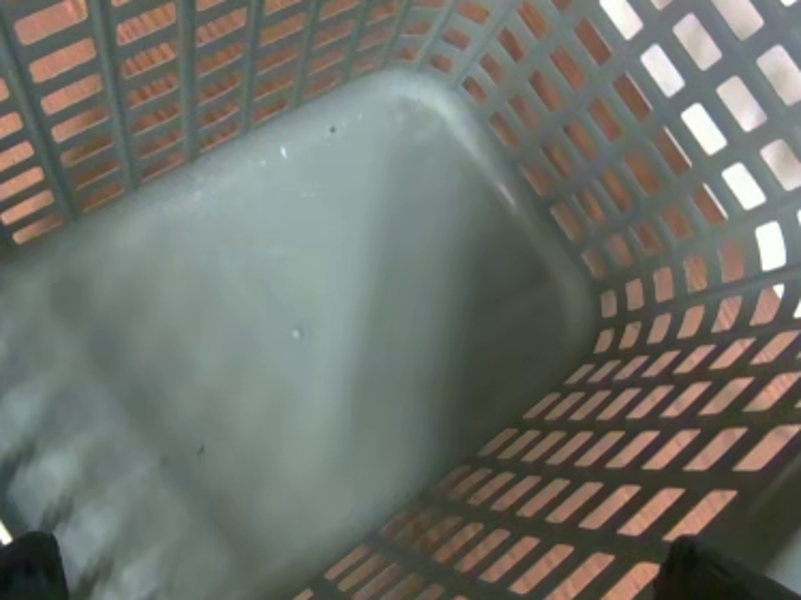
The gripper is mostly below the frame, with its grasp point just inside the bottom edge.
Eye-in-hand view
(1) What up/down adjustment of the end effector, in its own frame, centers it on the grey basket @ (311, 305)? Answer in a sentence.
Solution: You'd move 0.080 meters down.
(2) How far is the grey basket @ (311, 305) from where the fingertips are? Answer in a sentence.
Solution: I estimate 0.280 meters.
